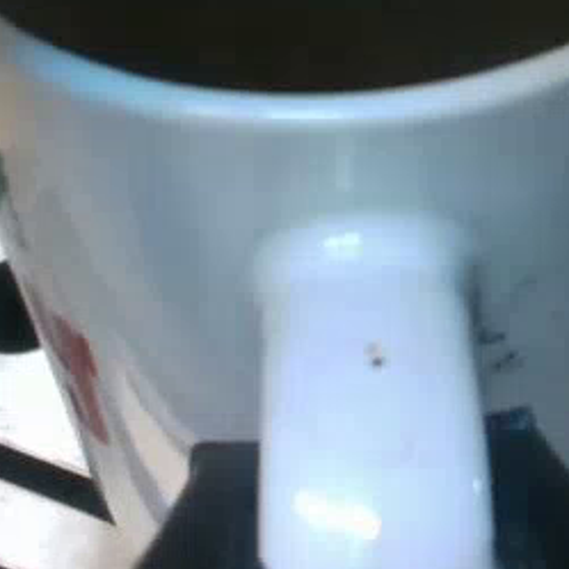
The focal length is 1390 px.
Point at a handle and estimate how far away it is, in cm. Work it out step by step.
Pixel: (373, 487)
Edge pixels: (260, 481), (486, 477)
Apparent size = √((486 − 260)² + (481 − 477)²) = 226 px
Real size ≈ 1.6 cm
Depth = focal length × real size / apparent size = 1390 × 1.6 / 226 = 9.8 cm
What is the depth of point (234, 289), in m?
0.12
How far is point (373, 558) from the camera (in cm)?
9.3
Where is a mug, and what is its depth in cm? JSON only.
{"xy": [316, 225], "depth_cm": 11.4}
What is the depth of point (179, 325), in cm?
12.8
